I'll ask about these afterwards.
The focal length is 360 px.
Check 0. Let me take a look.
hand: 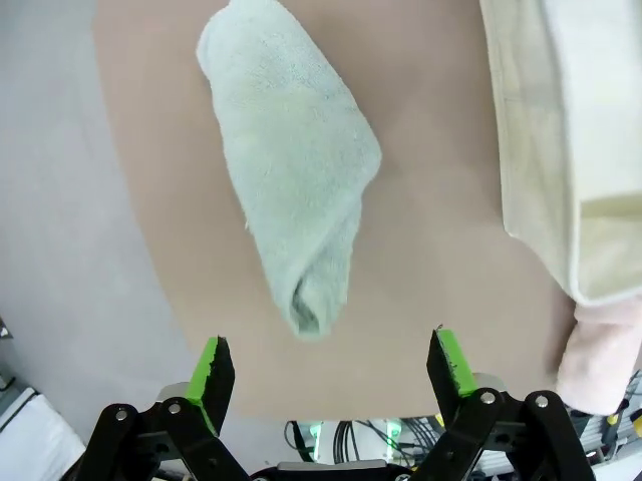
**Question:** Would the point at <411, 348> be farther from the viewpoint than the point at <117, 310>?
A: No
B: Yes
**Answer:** A

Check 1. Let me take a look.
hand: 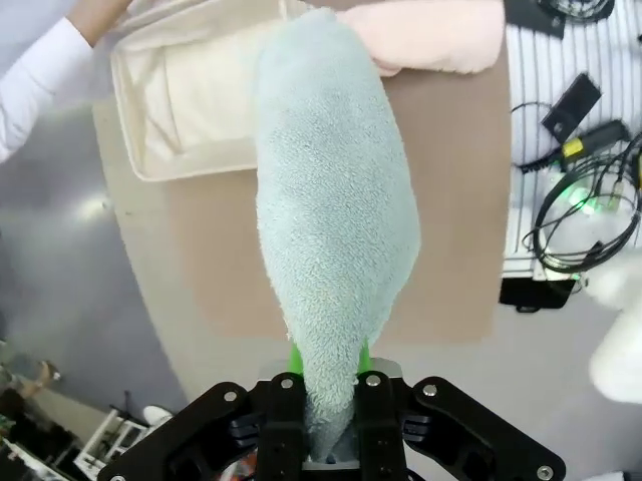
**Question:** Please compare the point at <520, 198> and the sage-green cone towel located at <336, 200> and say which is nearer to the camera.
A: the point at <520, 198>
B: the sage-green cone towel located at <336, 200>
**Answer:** B

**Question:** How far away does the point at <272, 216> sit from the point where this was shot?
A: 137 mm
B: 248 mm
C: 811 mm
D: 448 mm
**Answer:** A

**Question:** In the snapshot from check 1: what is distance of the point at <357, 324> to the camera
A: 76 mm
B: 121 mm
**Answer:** B

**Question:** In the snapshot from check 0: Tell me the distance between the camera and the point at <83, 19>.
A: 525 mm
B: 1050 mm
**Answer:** B

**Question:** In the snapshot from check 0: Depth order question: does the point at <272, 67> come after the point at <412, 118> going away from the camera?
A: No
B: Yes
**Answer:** A

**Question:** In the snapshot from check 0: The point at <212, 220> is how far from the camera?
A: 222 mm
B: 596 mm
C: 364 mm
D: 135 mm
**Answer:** C

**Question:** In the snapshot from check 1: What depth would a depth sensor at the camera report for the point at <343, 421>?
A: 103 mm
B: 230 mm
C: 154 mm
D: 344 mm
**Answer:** A

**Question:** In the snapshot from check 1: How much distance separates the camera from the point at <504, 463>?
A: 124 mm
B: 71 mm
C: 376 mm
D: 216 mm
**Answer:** B

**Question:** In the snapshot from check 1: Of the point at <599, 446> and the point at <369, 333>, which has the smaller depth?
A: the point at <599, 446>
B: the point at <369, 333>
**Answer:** B

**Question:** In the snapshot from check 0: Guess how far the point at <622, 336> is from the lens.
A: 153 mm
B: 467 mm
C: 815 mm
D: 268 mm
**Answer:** D

